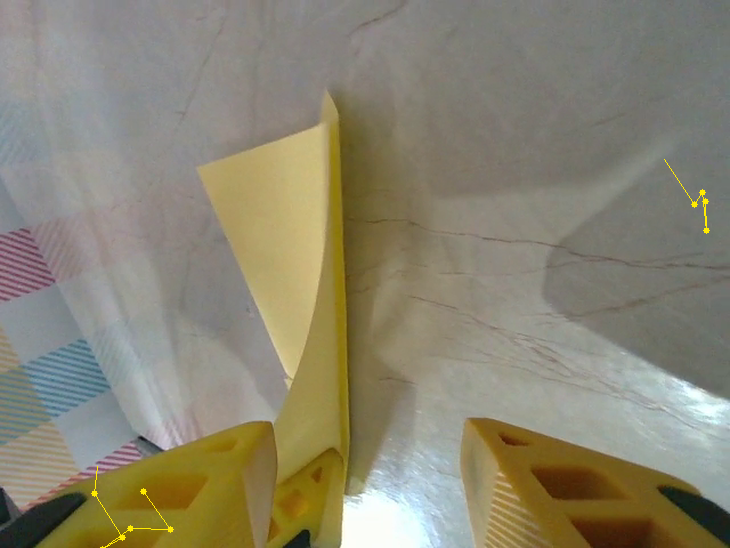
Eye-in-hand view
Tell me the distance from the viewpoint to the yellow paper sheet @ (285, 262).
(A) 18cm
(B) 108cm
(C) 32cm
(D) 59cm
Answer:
(A)
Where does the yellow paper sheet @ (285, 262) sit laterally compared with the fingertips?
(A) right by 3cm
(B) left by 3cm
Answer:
(B)
